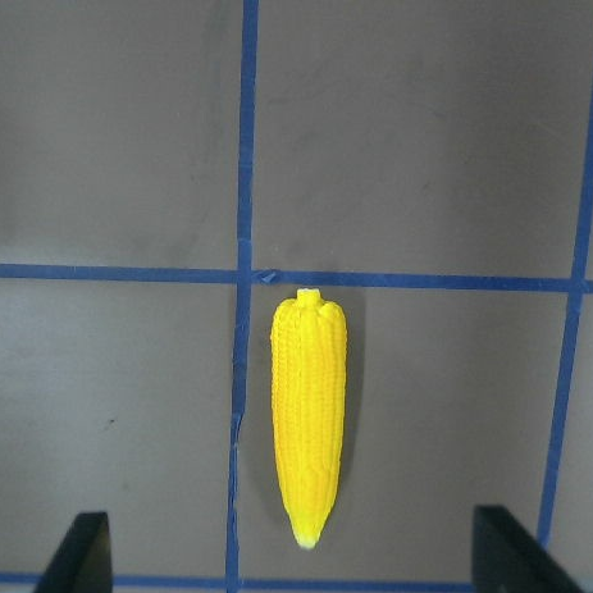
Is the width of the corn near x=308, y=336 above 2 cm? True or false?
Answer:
True
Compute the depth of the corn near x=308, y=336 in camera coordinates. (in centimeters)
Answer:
37.6 cm
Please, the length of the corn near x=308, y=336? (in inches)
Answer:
7.3 in
